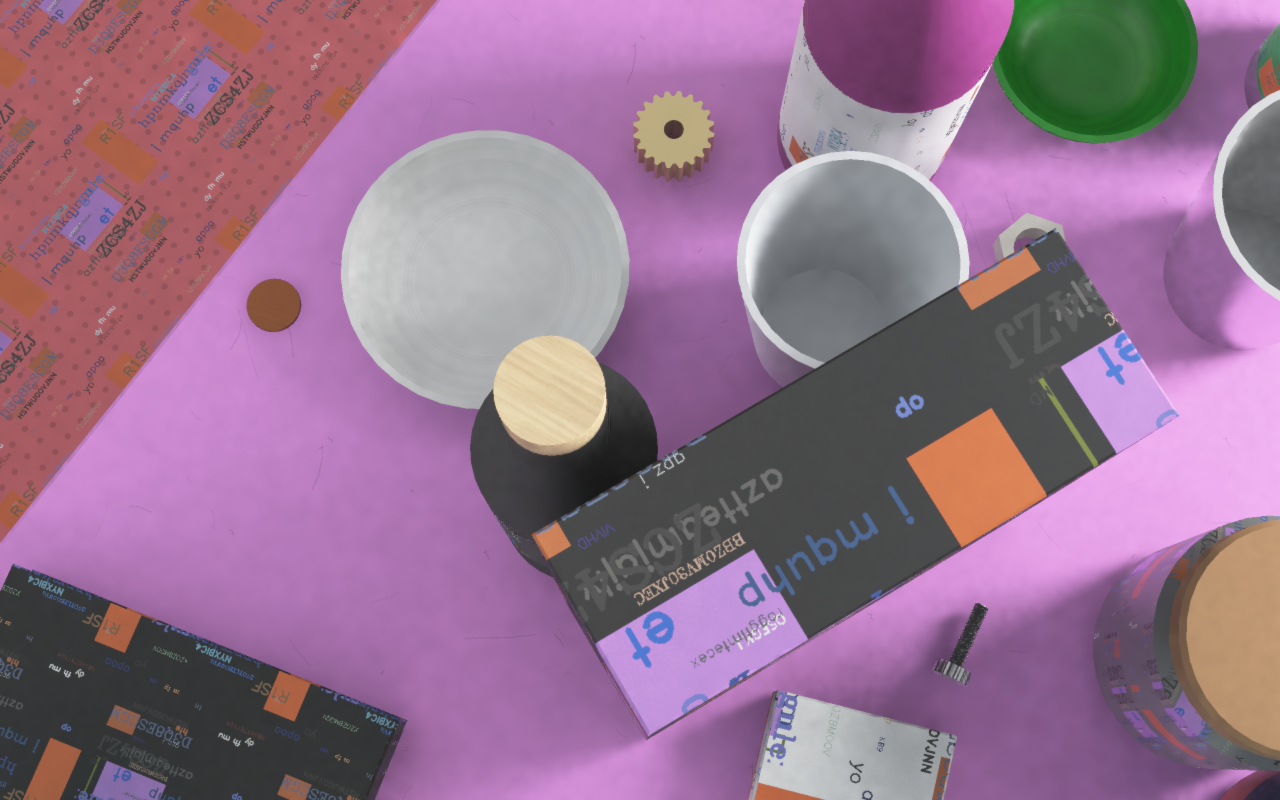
Q: How long would a straight line from the box seen at (851, 481) to the spot at (110, 537) be?
A: 34.8 cm.
Q: Of the cup seen at (842, 256) and the bottle seen at (555, 437), which has the smaller depth?
A: The bottle.
Q: what is distance of the spot at (691, 573) to the camera
A: 47.7 cm.
Q: Estimate depth: the box seen at (851, 481).
A: 48.2 cm.
Q: closer to camera: the spot at (420, 577) or the spot at (651, 573)?
A: The spot at (651, 573).
Q: what is distance between the spot at (155, 592) and the bottle seen at (555, 437)
A: 28.6 cm.
Q: How far off is the coin seen at (273, 305) from whoever took this picture?
A: 72.1 cm.
Q: The spot at (730, 246) — depth?
A: 72.8 cm.
